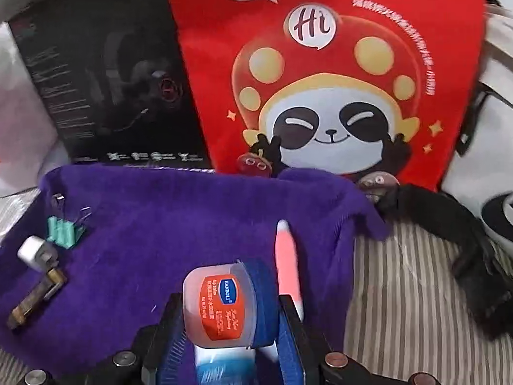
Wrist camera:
Pushing the blue-capped orange-labelled balm tub near (x=231, y=303) to the purple towel near (x=155, y=226) moves it, in depth from the camera, farther
Toward the purple towel near (x=155, y=226), the blue-capped orange-labelled balm tub near (x=231, y=303) must move in the image in this vertical direction: up.
Horizontal centring requires the purple towel near (x=155, y=226) to move toward the right.
